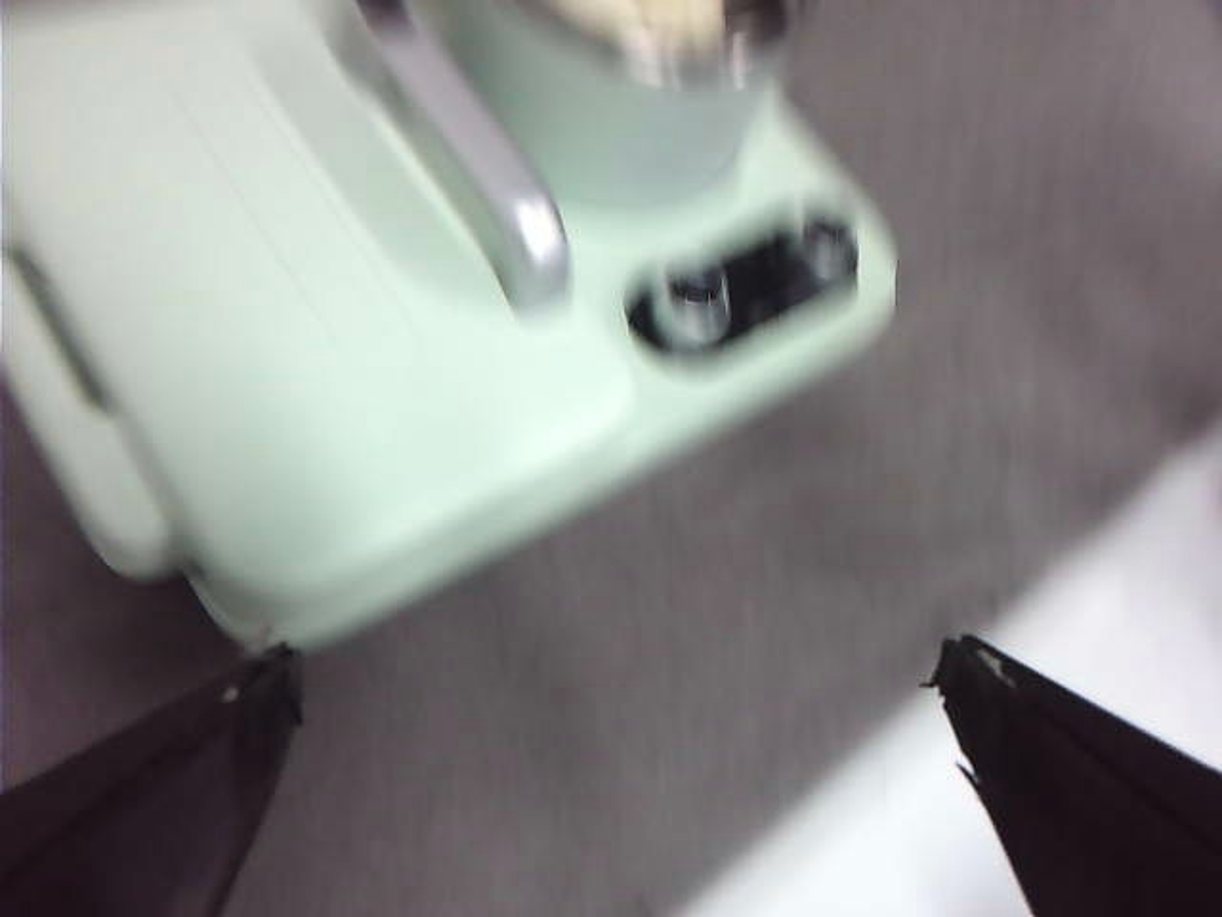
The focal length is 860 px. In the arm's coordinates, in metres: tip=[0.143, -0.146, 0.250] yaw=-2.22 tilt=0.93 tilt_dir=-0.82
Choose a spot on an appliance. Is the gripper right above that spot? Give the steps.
Appliance: at (325, 348)
Where the gripper would land: (487, 873)
Offset right in the picture ≈ -0.076 m
Offset up in the picture ≈ 0.152 m
Picture right, in the arm's axes = (cos(yaw), sin(yaw)) = (cos(-2.22), sin(-2.22)) = (-0.605, -0.797)
Picture up, in the arm's axes = (-sin(yaw), cos(yaw)) = (0.797, -0.605)
Move = offset right * picture right + offset up * picture up = -0.076 * (-0.605, -0.797) + 0.152 * (0.797, -0.605) = (0.167, -0.031) m
New position = tip + move = (0.143, -0.146) + (0.167, -0.031) = (0.310, -0.177) m
Distance to move = sqrt(0.167^2 + (-0.031)^2) = 0.170 m
Lined up (within 0.02 m)? 0.170 >= 0.02, so no
